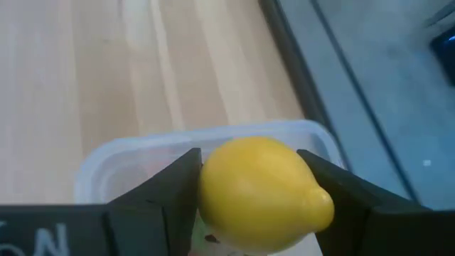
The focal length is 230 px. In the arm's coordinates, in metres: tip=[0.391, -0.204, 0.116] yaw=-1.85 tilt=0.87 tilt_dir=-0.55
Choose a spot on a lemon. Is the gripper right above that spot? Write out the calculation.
Lemon: at (266, 205)
Where the gripper would land: (249, 166)
Gap right in the image ≈ -0.007 m (measured parallel to the ground, though from here the point appears right of the landing spot)
Gap up in the image ≈ -0.022 m
Image right, in the arm's axes = (cos(yaw), sin(yaw)) = (cos(-1.85), sin(-1.85)) = (-0.276, -0.961)
Image up, in the arm's axes = (-sin(yaw), cos(yaw)) = (0.961, -0.276)
Move = gap right × image right + gap up × image up = -0.007 × (-0.276, -0.961) + (-0.022) × (0.961, -0.276) = (-0.019, 0.013) m
Target = tip + move = (0.391, -0.204) + (-0.019, 0.013) = (0.372, -0.191) m
Distance to move = √((-0.019)² + 0.013²) = 0.023 m
Lined up (within 0.02 m)? 0.023 ≥ 0.02, so no
